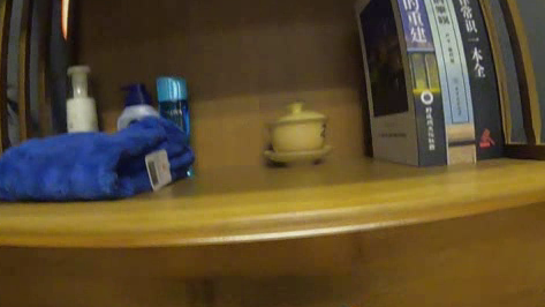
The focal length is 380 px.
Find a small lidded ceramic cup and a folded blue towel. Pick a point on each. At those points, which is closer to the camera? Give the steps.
Small lidded ceramic cup: at (295, 133), depth: about 46.7 cm
Folded blue towel: at (85, 164), depth: about 29.3 cm
Depths: 29.3 < 46.7
Closer to the camera: folded blue towel
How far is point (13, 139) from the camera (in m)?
0.405
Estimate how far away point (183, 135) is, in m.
0.443
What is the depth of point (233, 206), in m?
0.238
